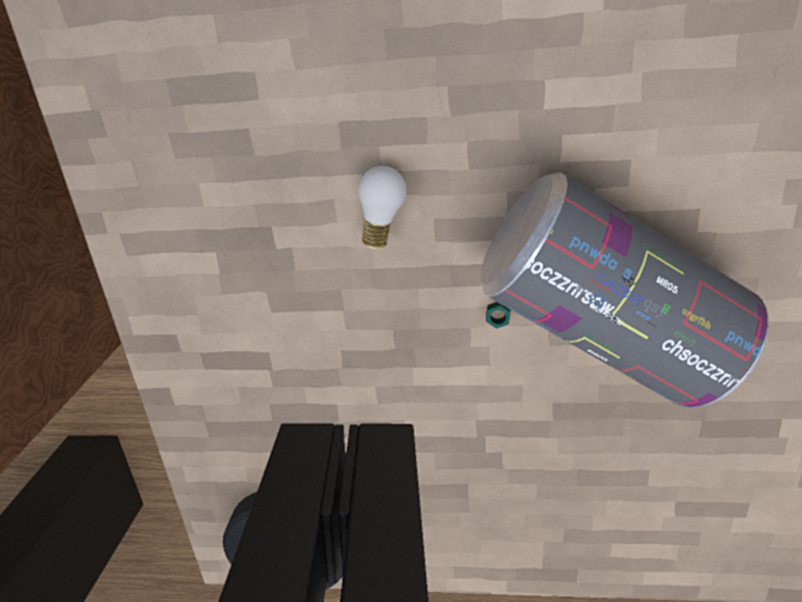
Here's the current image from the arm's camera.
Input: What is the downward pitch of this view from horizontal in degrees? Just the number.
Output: 61
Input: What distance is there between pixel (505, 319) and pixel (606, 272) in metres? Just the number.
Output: 0.090
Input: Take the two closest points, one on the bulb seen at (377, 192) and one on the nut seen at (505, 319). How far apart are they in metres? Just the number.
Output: 0.067
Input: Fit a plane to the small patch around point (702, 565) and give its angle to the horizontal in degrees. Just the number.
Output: 0
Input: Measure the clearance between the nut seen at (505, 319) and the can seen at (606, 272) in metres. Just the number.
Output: 0.022
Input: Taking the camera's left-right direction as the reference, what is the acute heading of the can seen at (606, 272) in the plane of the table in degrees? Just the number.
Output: 30
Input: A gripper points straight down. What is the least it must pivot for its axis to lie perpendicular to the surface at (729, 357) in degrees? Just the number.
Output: 18
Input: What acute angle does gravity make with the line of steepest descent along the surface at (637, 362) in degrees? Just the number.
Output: 62
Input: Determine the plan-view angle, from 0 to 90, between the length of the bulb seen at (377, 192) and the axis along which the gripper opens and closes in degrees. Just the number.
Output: 80
